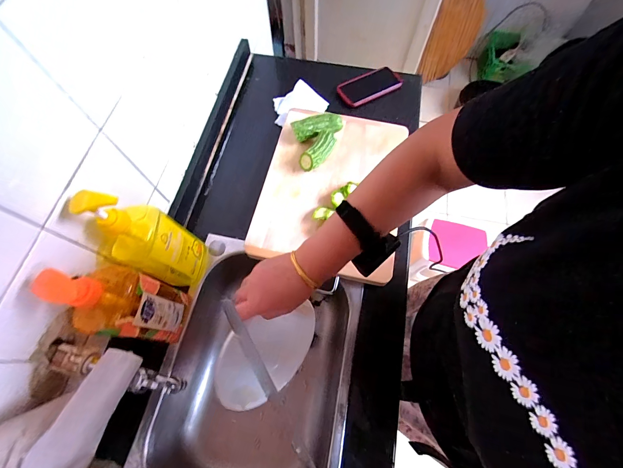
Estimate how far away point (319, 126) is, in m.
0.65
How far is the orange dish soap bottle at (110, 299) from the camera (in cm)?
43.6
